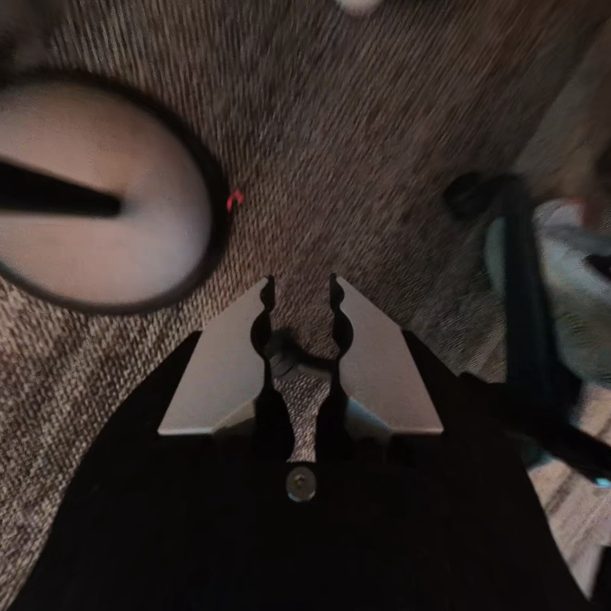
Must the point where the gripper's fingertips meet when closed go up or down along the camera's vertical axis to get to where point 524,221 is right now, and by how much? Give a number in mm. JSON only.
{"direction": "up", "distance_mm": 100}

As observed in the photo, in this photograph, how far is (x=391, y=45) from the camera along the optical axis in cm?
33.7

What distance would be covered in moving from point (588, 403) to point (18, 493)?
135.5 centimetres

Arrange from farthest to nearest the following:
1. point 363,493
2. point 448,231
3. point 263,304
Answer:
point 448,231 → point 263,304 → point 363,493

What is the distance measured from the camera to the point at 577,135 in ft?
1.589

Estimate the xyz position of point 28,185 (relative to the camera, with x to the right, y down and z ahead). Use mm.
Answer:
(-175, -76, 161)

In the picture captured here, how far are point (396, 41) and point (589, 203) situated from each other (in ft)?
1.795

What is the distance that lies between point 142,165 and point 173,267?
0.361ft

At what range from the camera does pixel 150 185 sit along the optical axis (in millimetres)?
280

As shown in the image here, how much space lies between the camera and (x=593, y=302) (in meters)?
0.305

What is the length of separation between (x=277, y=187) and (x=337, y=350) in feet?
0.859

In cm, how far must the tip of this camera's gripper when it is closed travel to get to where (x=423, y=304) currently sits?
38.6

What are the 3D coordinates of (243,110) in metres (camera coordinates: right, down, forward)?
(-0.073, -0.229, 0.301)

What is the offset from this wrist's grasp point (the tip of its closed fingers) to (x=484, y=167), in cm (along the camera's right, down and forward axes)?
(30.4, -22.0, 28.3)

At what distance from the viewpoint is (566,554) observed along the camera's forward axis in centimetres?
118.7

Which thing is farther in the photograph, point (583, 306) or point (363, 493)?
point (583, 306)

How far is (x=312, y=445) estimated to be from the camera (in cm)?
47.5

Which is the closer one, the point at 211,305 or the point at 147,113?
the point at 147,113

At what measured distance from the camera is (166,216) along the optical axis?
29.2 centimetres

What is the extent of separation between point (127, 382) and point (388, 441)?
38.3cm

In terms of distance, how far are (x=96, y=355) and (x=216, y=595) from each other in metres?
0.376

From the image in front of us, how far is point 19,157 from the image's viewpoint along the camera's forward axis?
0.244 meters

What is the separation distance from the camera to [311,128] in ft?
1.084

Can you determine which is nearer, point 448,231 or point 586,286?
point 586,286

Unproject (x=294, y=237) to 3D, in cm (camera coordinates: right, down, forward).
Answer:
(-1.5, -9.6, 36.1)

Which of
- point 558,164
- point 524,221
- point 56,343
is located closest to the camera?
point 56,343

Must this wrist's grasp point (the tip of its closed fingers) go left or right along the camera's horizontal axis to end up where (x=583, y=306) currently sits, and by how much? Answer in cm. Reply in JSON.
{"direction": "right", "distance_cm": 33.8}
